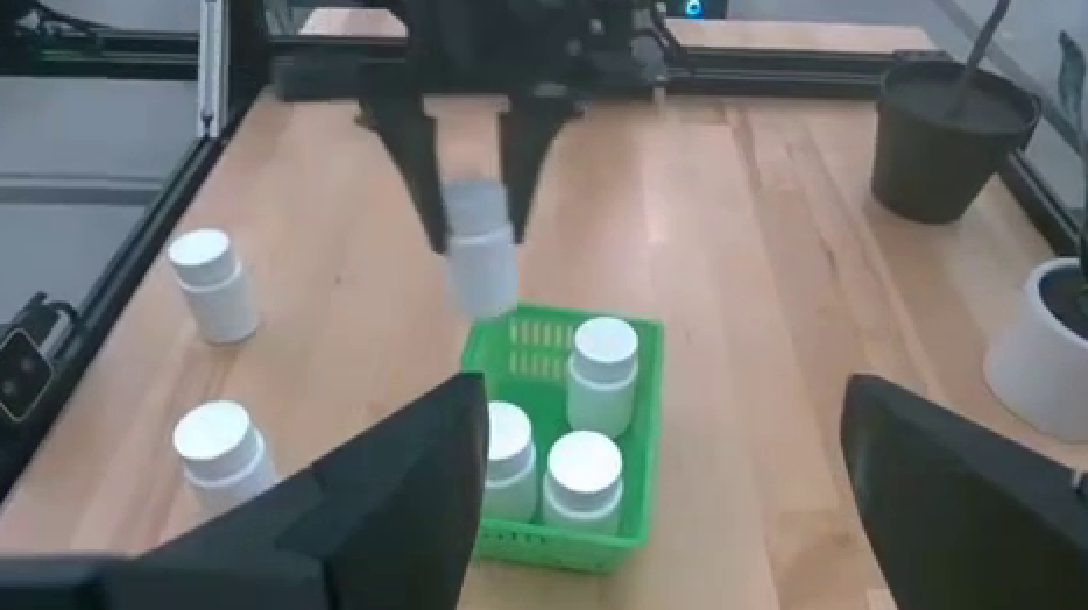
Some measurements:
How wide is the bottle located at <201, 252>, so I know how far to open the claw?
=> 3.6cm.
Could you tell me how long the bottle located at <201, 252> is in the real world?
=> 7.8cm.
Which has the lower depth value, the basket or the black frame rail?
=> The basket.
